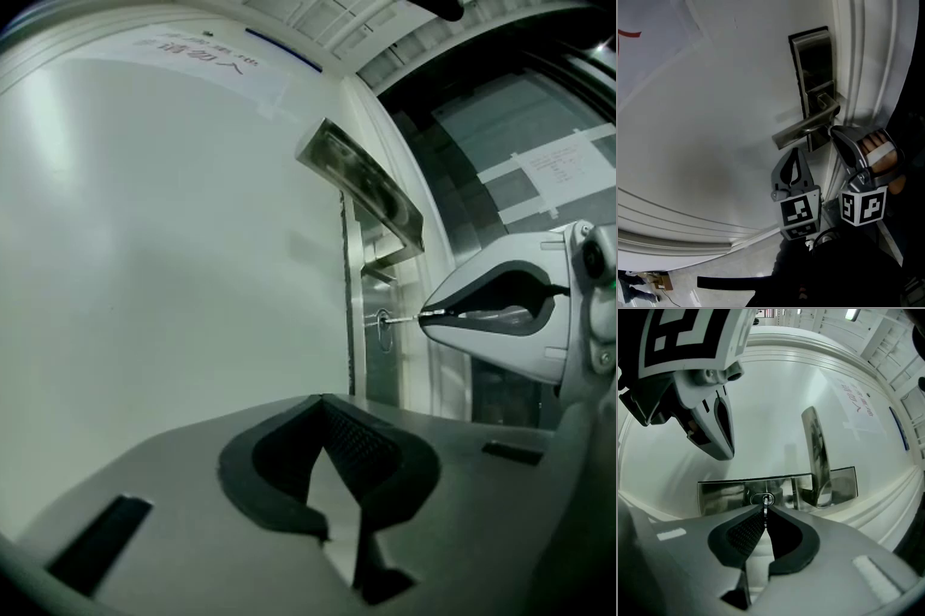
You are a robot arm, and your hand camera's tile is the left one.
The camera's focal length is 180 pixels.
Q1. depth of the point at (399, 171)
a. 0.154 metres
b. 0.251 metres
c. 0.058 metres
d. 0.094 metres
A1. b.

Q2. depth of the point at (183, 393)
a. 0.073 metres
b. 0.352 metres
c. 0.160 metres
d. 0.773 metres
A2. a.

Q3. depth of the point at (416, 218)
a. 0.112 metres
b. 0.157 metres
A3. a.

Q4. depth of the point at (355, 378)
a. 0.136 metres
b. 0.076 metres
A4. a.

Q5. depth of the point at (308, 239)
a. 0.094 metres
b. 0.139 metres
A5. b.

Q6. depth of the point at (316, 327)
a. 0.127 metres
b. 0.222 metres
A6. a.

